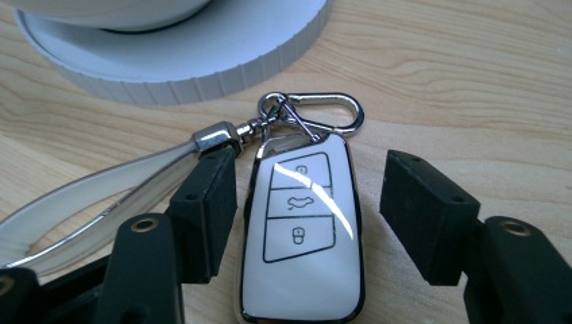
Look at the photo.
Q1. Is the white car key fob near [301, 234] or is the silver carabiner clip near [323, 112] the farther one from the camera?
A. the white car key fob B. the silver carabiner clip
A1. B

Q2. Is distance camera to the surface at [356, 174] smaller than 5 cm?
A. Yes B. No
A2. B

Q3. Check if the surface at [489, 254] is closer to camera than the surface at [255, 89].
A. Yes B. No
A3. A

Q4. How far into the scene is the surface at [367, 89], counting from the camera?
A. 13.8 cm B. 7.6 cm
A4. A

